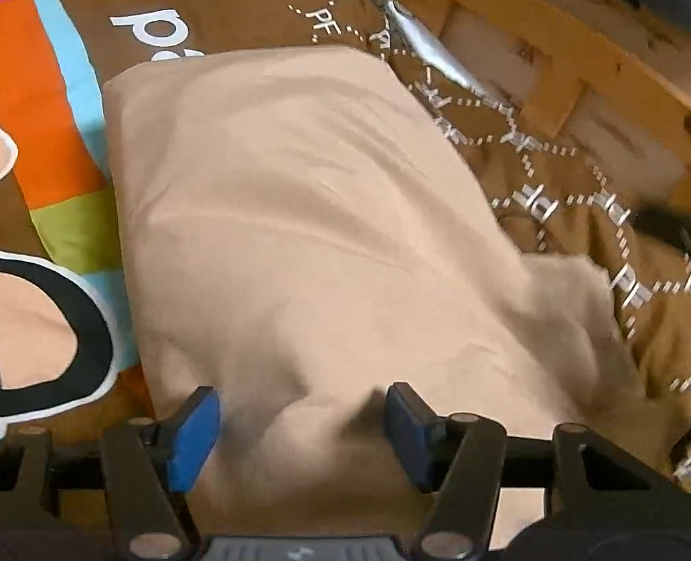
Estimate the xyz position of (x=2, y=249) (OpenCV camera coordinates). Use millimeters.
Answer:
(-189, -17, 227)

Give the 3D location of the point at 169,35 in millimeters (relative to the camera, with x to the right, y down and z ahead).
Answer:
(-159, -228, 397)

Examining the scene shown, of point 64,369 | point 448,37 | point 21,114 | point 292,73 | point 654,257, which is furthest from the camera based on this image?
point 448,37

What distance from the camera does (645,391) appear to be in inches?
11.46

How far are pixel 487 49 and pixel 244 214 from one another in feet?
1.533

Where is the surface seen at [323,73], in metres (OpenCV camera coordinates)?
(-0.011, -0.115, 0.261)

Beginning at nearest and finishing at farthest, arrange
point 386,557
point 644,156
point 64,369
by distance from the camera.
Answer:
point 386,557 → point 64,369 → point 644,156

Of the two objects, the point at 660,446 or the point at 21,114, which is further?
the point at 21,114

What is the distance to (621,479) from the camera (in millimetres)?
77

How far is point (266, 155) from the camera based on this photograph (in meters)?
0.221

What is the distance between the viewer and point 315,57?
10.55 inches

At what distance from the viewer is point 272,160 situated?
0.720 ft

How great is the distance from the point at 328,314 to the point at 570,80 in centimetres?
44.5

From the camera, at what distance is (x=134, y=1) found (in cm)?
39.6

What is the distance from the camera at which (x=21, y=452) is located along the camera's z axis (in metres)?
0.076

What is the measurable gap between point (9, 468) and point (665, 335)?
37.8cm

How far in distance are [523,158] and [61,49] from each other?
39.5 cm

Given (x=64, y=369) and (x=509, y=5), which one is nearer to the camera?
(x=64, y=369)

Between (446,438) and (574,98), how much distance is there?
49.0cm

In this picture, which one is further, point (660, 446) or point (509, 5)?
point (509, 5)

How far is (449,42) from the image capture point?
1.863 feet

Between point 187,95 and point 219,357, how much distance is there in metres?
0.146

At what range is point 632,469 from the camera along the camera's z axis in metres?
0.077
